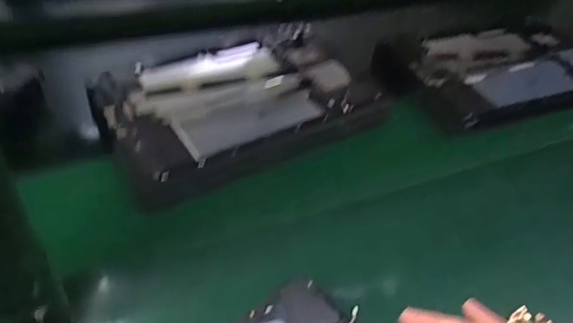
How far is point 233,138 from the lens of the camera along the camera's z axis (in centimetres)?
38.4

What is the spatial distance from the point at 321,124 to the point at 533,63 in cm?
28.9

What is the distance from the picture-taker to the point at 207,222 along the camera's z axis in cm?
33.2

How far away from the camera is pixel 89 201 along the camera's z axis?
0.321 m

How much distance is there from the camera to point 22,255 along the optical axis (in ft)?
0.698

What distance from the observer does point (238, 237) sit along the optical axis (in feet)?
1.096

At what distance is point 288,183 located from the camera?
38.1 cm

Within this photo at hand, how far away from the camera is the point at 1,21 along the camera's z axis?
0.562 meters

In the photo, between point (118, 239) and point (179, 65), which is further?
point (179, 65)

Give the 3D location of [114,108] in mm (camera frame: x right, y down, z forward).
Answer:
(-145, -44, 390)

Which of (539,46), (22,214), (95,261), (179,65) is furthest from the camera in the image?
(539,46)

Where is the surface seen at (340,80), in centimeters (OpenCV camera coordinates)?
(5.3, -7.9, 45.0)

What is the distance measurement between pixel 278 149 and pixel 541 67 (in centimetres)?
34.1

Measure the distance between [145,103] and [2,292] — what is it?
0.714 ft

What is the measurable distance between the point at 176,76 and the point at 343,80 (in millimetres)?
160

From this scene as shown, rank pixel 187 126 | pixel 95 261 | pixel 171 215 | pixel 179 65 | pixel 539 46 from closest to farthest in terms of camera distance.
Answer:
pixel 95 261, pixel 171 215, pixel 187 126, pixel 179 65, pixel 539 46

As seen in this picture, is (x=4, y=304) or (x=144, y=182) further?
(x=144, y=182)

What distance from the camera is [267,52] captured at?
485mm

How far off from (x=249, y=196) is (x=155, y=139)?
89mm

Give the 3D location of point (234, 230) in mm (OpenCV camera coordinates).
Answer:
(-38, 50, 336)

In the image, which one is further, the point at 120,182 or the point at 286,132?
the point at 286,132

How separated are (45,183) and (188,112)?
0.128 metres

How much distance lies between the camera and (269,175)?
0.377 m
